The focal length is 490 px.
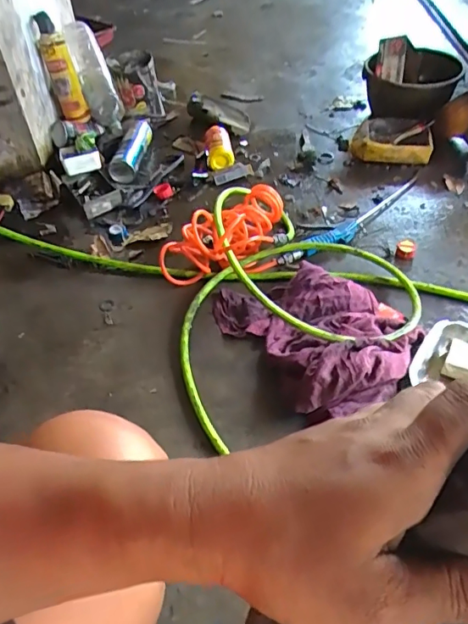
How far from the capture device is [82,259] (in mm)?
1048

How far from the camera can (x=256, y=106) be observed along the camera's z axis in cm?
160.6

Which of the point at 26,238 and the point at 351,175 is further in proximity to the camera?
the point at 351,175

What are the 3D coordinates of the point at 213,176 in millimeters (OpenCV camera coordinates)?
(-54, -349, 1273)

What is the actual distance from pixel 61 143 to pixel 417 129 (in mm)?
970

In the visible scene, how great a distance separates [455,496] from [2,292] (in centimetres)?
106.5

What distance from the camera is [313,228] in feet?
3.556

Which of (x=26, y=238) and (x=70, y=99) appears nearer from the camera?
(x=26, y=238)

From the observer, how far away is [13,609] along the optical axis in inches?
8.89

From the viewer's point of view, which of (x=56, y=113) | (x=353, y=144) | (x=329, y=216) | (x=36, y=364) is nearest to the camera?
(x=36, y=364)

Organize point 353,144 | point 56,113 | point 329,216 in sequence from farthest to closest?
1. point 56,113
2. point 353,144
3. point 329,216

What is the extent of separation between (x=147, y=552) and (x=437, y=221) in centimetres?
109.2

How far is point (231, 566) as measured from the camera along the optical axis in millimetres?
178

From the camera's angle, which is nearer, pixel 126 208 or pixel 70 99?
pixel 126 208

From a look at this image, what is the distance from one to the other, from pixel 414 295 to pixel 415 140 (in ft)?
1.913

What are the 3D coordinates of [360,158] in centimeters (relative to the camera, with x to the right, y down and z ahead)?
(32.8, -39.6, 127.7)

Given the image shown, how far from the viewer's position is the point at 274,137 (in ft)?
4.597

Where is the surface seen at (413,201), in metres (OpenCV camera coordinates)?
(0.426, -0.263, 1.171)

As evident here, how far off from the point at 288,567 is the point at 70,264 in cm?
95.6

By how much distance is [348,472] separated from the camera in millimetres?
184

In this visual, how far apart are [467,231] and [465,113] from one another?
0.370 meters

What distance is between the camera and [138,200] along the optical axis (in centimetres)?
121.0

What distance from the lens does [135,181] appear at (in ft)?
4.150
